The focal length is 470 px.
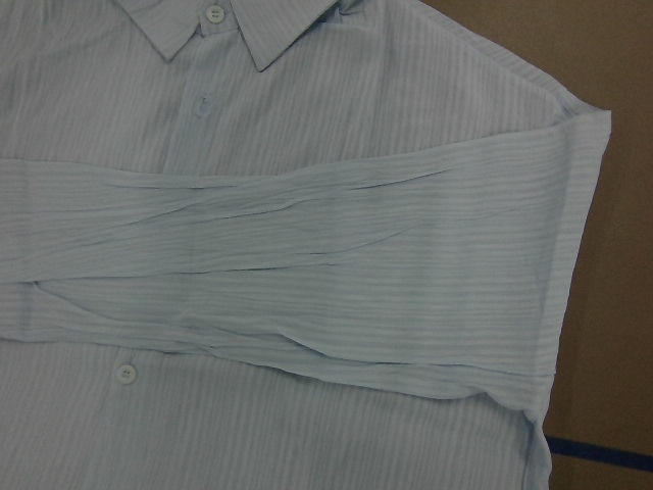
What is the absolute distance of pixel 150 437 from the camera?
304 mm

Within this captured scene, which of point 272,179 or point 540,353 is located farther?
point 272,179

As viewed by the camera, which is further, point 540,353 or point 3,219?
point 3,219

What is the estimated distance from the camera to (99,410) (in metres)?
0.31

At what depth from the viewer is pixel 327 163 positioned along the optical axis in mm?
321

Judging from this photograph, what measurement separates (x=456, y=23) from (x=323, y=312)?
222 mm

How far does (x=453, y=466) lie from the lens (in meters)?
0.29

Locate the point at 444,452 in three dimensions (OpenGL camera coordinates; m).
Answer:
(0.073, -0.131, -0.296)

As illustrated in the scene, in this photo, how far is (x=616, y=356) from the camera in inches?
11.86

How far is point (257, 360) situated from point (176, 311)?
63 millimetres

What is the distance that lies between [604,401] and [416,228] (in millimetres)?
161

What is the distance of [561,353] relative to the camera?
30.3 centimetres

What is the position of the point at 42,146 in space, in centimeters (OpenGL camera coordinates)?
(-20.2, 6.9, -33.3)

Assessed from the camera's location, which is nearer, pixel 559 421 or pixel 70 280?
pixel 559 421

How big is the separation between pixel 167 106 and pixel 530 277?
0.27 metres

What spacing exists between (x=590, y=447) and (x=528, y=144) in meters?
0.20

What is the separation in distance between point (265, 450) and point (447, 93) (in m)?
0.27

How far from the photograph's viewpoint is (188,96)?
332 millimetres

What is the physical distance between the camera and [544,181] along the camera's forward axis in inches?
12.19

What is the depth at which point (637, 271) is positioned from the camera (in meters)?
0.31

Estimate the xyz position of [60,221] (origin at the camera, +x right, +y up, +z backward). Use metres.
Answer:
(-0.183, 0.015, -0.324)
